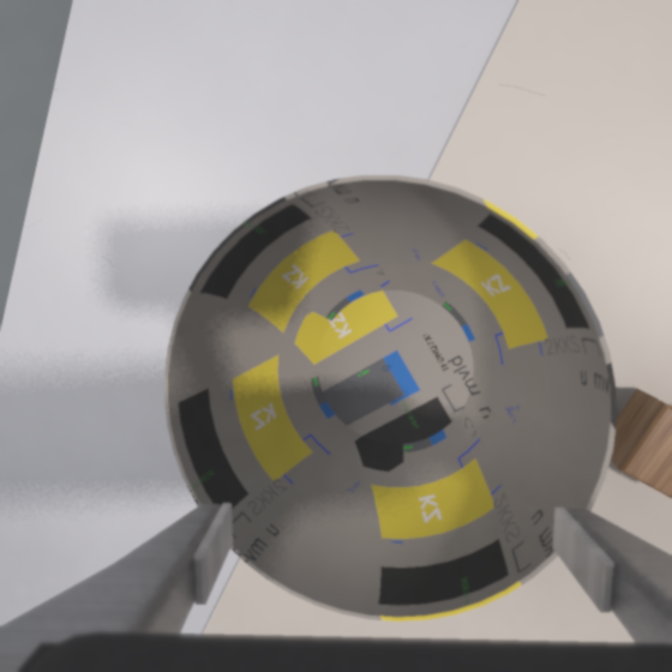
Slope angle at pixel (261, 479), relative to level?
About 69 deg
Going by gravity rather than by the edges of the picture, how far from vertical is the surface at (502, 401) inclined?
About 37 deg
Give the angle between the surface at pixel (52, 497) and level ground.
About 0 deg
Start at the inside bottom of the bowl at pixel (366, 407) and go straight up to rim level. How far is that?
About 6.7 cm
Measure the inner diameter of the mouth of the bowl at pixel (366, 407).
About 12.6 cm
